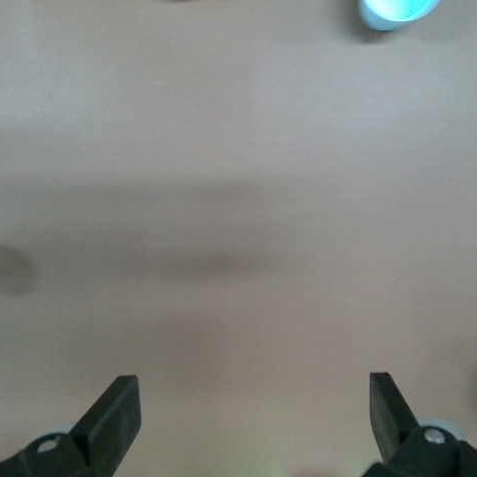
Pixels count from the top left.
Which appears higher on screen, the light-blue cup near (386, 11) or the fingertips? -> The light-blue cup near (386, 11).
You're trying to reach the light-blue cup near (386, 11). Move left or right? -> right
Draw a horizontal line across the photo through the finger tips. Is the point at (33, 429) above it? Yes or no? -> No.
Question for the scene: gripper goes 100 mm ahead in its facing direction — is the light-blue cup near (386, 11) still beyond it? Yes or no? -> Yes.
